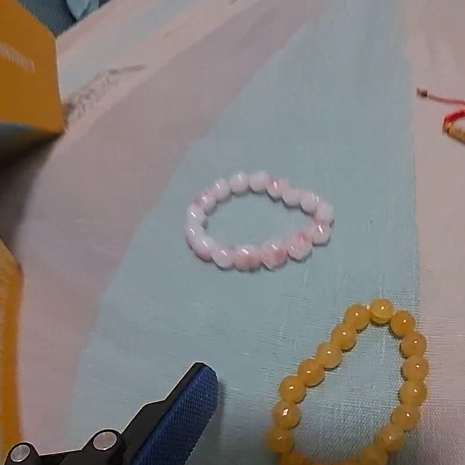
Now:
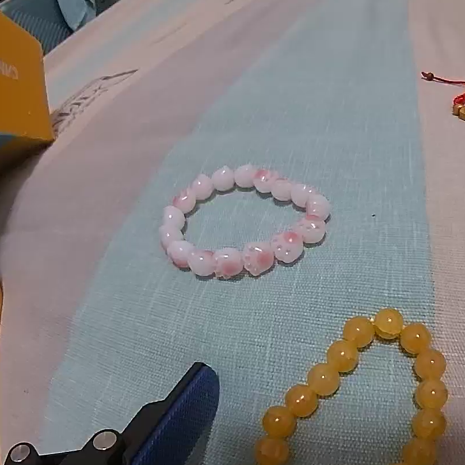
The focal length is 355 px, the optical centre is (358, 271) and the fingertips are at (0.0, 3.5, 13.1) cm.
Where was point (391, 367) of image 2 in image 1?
[383, 346]
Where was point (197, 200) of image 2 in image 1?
[216, 201]
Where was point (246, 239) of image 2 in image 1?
[262, 237]
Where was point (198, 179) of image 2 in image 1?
[216, 181]
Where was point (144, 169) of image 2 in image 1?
[162, 168]
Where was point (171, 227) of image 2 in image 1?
[194, 223]
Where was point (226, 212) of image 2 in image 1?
[242, 212]
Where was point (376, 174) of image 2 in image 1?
[373, 184]
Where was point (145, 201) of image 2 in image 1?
[166, 198]
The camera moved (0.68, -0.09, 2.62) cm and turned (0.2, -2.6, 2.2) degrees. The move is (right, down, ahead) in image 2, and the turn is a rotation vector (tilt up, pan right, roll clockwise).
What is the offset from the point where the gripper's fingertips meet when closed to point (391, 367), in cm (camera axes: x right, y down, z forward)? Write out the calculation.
In image 1: (383, 346)
Lens distortion: small
Corrected for the turn = (383, 346) rotated by (-0.2, 2.6, -2.2) degrees = (402, 346)
Shift in y = 346 - 367 = -21 px
Pixels from centre = 346 - 271 = 75 px
Depth = (focal length * move down - pixels from centre * move ahead) / shift = (355 * (-0.09) - 75 * 2.62) / (-21) = (-31.95 - 196.5) / (-21) = -228.45 / (-21) = 10.9 cm
Right of the camera ≈ 1.0 cm
Down from the camera ≈ 3.1 cm
From the fingertips = (right, down, depth) - fingertips = (1.0, 3.1, 10.9) - (0.0, 3.5, 13.1) = (1.0, -0.4, -2.2) cm
Between the fingers? yes
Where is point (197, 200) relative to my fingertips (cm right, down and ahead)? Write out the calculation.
In image 1: (216, 201)
Lens distortion: too large to triangulate
Depth by eye ≈ 15.6 cm
Right of the camera ≈ -7.8 cm
Down from the camera ≈ -3.4 cm
From the fingertips = (right, down, depth) - fingertips = (-7.8, -3.4, 15.6) - (0.0, 3.5, 13.1) = (-7.8, -6.9, 2.5) cm
Between the fingers? no
